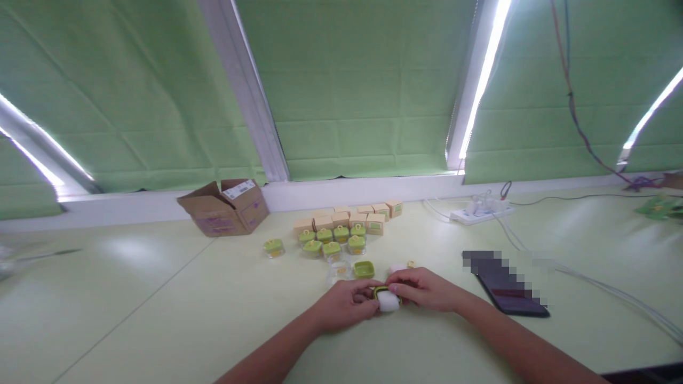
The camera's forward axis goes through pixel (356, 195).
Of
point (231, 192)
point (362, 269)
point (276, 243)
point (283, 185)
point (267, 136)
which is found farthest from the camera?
point (283, 185)

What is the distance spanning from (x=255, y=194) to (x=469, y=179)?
0.865 metres

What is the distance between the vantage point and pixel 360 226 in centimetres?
50.8

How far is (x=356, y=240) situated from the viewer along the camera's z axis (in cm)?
45.0

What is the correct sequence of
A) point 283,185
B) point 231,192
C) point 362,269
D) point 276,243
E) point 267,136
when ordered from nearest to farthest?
point 362,269
point 276,243
point 231,192
point 267,136
point 283,185

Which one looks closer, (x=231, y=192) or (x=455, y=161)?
(x=231, y=192)

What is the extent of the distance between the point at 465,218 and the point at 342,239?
16.32 inches

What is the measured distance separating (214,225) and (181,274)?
0.187 m

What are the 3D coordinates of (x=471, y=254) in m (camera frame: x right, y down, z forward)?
(0.277, 0.190, 0.418)

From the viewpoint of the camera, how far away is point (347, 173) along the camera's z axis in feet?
2.496

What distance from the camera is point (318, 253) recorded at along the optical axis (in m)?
0.444

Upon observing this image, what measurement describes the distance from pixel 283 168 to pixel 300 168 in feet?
0.232

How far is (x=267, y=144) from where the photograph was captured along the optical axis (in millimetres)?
656

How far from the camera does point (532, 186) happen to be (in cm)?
73.8

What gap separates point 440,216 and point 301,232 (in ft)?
1.584

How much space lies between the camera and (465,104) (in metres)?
0.649

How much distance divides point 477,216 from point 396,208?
264 mm

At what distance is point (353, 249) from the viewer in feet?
1.471

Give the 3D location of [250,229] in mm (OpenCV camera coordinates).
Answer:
(-364, 158, 598)

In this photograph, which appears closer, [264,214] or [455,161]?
[264,214]

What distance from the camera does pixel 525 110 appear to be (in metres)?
0.637

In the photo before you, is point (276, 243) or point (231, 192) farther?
point (231, 192)

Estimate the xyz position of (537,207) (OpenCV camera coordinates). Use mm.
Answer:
(678, 64, 650)
